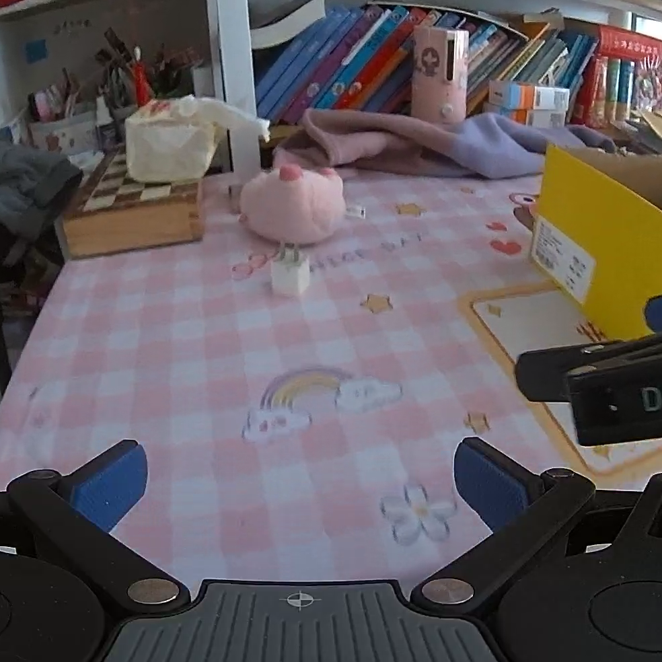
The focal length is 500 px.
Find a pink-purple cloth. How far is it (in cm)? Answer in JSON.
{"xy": [435, 145], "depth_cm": 62.0}
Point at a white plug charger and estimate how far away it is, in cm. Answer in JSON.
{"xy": [291, 274], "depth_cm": 40.9}
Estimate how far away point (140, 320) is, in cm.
40.2
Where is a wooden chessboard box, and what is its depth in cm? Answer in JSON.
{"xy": [132, 212], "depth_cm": 48.2}
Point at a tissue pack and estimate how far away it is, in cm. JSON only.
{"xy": [169, 145], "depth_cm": 49.7}
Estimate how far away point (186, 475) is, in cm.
27.4
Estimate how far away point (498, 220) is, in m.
0.538
